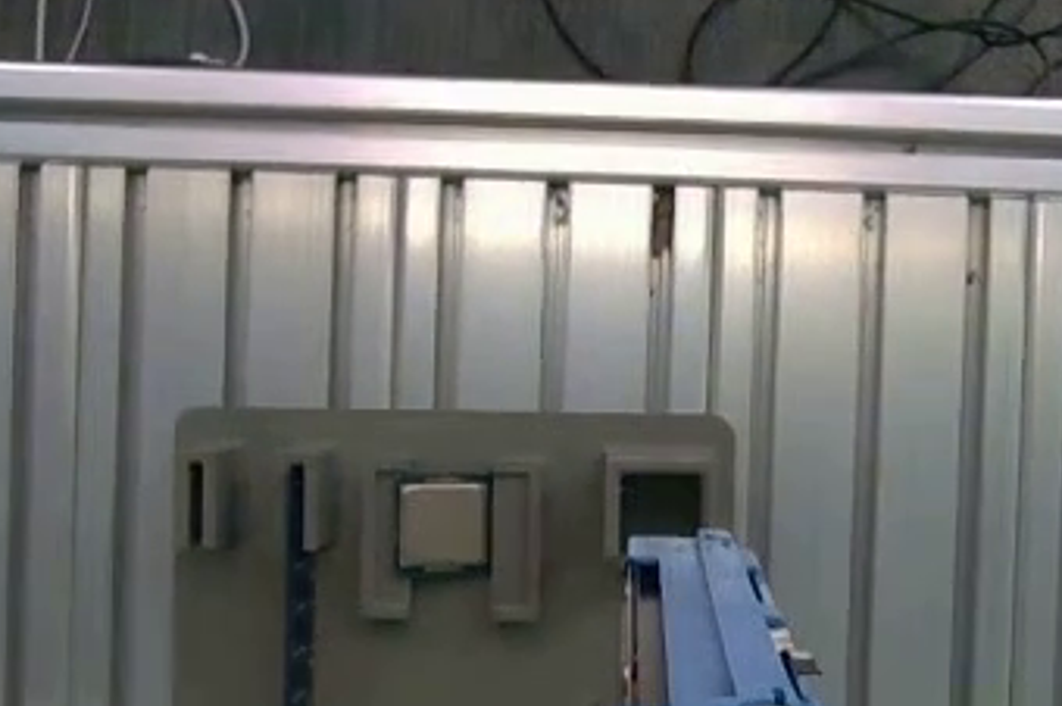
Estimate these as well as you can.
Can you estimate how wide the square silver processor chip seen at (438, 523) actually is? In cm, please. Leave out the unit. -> 3.1
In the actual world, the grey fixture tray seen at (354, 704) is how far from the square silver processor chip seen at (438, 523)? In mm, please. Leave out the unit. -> 77
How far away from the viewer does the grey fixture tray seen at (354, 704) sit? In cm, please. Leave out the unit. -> 45.9
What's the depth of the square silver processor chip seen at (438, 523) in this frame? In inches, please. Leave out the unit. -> 17.7
